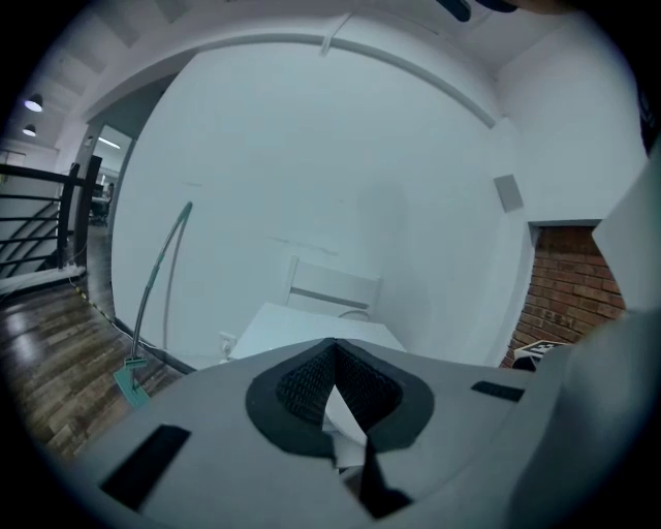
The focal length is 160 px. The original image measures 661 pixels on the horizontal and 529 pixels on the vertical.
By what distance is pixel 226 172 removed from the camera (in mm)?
484

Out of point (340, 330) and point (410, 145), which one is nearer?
point (340, 330)

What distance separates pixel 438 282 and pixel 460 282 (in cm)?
14.7

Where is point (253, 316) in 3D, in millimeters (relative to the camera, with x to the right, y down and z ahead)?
(-301, 211, 546)

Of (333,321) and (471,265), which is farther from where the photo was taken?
(471,265)

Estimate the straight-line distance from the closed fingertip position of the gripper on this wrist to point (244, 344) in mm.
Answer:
240

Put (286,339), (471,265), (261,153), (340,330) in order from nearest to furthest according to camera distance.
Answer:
(286,339)
(340,330)
(261,153)
(471,265)

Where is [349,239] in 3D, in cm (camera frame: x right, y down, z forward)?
(6.5, -8.3, 55.1)

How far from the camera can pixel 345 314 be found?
1.772 ft

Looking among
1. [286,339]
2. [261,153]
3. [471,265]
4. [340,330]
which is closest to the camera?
[286,339]

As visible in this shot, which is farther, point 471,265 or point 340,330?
point 471,265

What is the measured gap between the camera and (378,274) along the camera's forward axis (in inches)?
22.60

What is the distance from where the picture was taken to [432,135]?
529 mm

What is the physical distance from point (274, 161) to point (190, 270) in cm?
54.2

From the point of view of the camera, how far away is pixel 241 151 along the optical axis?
47.9 cm

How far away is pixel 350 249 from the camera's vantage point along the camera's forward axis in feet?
1.822

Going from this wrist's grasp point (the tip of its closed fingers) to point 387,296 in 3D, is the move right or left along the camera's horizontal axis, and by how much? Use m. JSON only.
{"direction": "right", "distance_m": 0.215}

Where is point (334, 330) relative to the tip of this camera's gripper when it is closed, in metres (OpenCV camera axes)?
(-0.001, 0.132, 0.294)

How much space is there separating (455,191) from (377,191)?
0.408m

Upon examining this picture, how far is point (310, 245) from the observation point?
541 millimetres

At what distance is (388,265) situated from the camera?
0.574 meters

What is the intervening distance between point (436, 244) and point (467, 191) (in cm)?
34.4

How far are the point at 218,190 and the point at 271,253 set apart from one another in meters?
0.331

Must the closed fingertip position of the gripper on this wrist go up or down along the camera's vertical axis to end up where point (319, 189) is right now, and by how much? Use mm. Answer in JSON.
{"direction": "up", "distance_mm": 313}

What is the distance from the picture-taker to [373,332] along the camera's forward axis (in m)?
0.445

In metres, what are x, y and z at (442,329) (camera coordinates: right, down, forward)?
(0.549, 0.331, 0.640)

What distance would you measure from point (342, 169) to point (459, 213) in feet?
1.841
